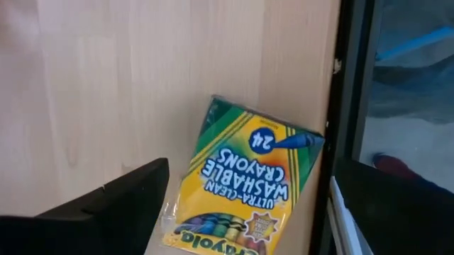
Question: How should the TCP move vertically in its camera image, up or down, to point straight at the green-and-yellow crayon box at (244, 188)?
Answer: down

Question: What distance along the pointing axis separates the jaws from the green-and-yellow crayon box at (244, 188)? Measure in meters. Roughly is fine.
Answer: 0.02

